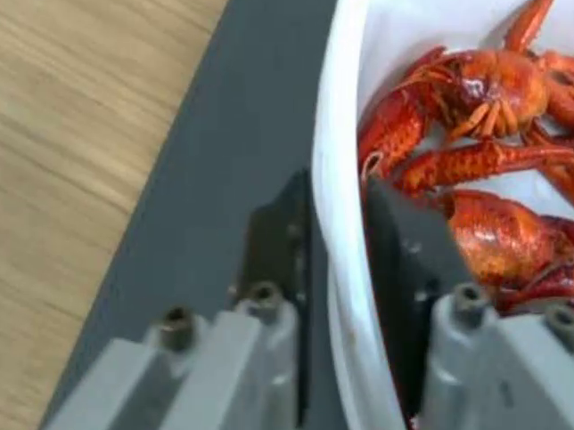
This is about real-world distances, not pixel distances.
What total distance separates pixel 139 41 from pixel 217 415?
0.162 meters

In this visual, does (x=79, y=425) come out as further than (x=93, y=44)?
No

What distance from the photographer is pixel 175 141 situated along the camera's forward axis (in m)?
0.182

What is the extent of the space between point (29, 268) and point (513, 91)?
194 mm

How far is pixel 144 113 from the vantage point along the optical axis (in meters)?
0.185

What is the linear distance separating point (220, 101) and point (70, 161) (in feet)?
0.207

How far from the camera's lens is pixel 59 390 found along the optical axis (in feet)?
0.505

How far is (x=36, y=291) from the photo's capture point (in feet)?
0.529

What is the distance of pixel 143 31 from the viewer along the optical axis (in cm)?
19.5

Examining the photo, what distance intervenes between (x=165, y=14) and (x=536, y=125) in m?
0.173

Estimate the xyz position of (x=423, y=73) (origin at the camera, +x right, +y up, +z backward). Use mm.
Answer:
(56, 43, -175)

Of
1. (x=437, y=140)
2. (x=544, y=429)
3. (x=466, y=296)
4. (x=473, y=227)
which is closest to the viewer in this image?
(x=544, y=429)

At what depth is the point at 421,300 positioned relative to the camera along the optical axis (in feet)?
0.301

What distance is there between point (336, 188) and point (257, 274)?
0.023 metres

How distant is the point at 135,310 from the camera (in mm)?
164

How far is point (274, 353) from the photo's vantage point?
8.3 centimetres

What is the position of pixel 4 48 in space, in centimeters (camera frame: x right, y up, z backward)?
(-11.9, 5.2, -18.3)

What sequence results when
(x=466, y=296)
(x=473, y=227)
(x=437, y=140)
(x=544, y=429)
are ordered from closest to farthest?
(x=544, y=429), (x=466, y=296), (x=473, y=227), (x=437, y=140)

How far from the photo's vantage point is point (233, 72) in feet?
0.640

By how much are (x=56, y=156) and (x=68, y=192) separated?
1.3 cm

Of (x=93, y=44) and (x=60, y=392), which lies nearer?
(x=60, y=392)

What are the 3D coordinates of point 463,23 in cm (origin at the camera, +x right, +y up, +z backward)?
(7.8, 6.4, -18.9)
